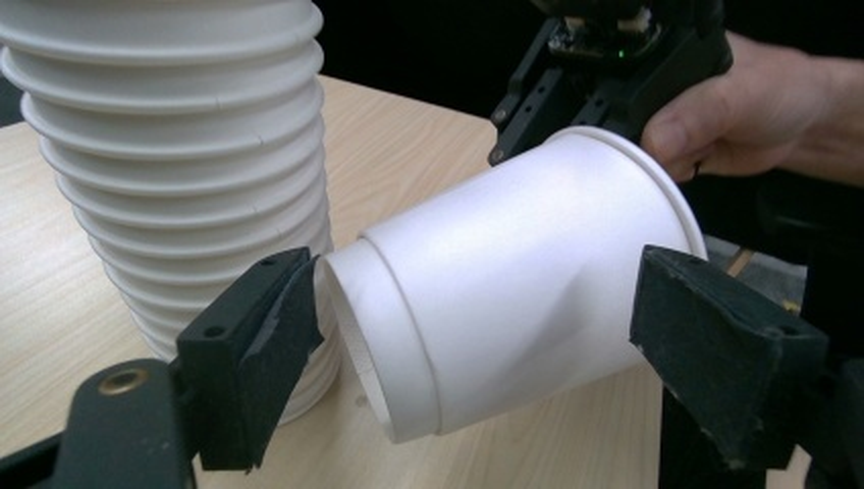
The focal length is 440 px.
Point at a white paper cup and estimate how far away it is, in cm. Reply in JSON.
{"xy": [483, 284], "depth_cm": 12.5}
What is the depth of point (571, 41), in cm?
18.6
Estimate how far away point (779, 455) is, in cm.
7.0
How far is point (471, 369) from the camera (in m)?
0.126
